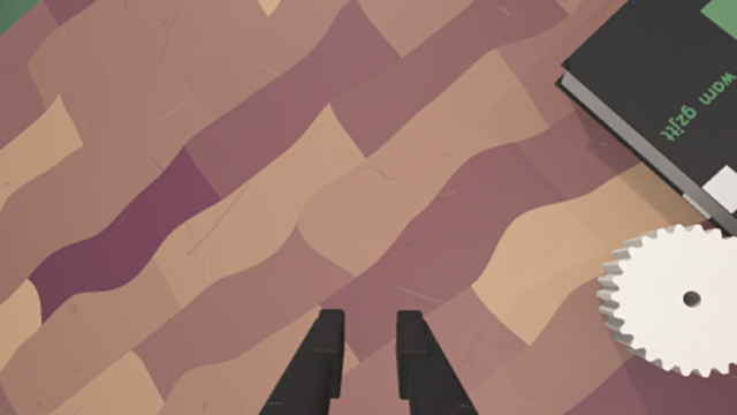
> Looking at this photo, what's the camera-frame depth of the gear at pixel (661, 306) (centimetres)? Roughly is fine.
Depth: 17cm.
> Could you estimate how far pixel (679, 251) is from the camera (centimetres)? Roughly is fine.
It's 17cm away.
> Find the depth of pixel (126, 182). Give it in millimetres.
It's roughly 241mm from the lens.
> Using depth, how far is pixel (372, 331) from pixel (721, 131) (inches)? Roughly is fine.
Close to 5in.
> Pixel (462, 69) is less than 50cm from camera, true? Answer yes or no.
yes
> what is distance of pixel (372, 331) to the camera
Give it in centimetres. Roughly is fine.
Pixel (372, 331) sits about 21cm away.
